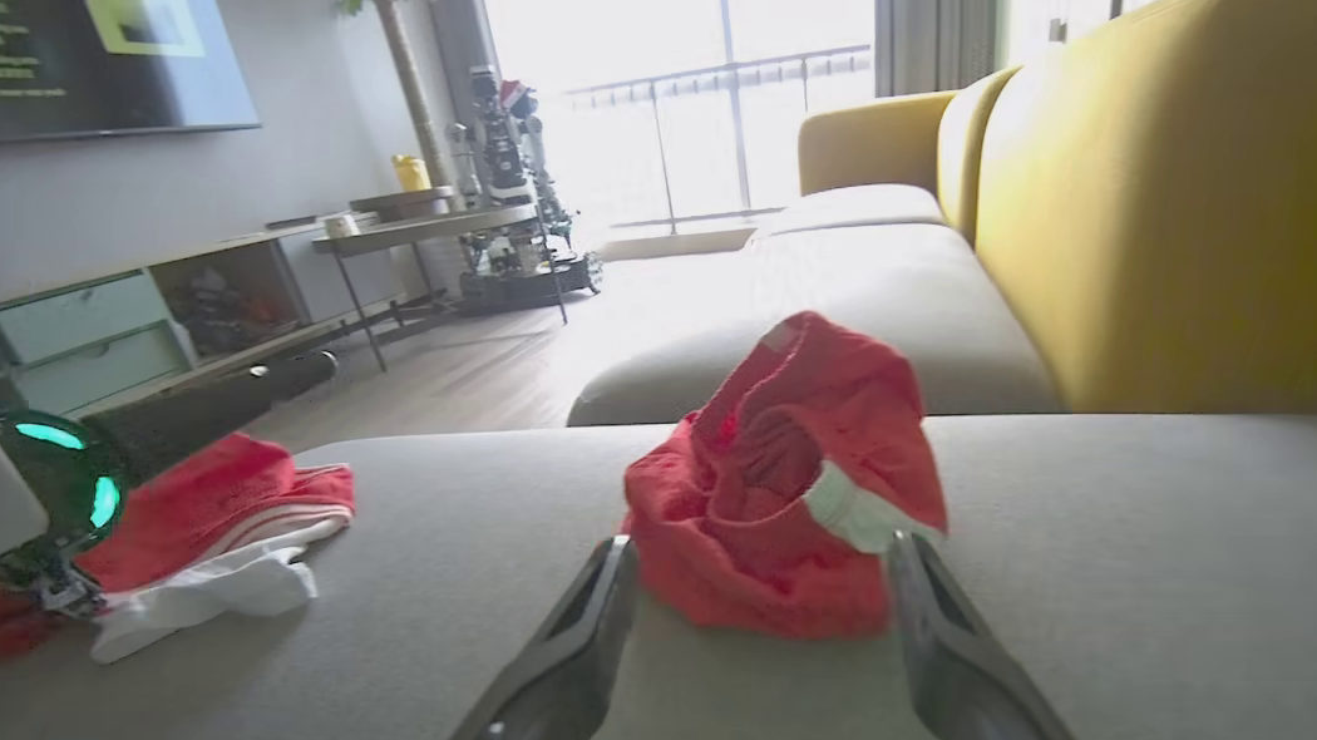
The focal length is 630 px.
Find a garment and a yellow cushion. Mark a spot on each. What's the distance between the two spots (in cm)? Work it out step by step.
Garment: at (787, 477), depth ≈ 27.8 cm
Yellow cushion: at (966, 116), depth ≈ 153.8 cm
Gap in the image plane ≈ 98.6 cm
Depth gap = 153.8 − 27.8 = 126.0 cm
Distance = √(gap in the image plane² + depth gap²) = √(98.6² + 126.0²) = 160.0 cm
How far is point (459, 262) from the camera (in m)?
2.91
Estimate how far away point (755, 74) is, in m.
3.15
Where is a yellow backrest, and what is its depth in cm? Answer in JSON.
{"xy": [1267, 163], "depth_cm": 43.1}
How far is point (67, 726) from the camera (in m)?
0.28
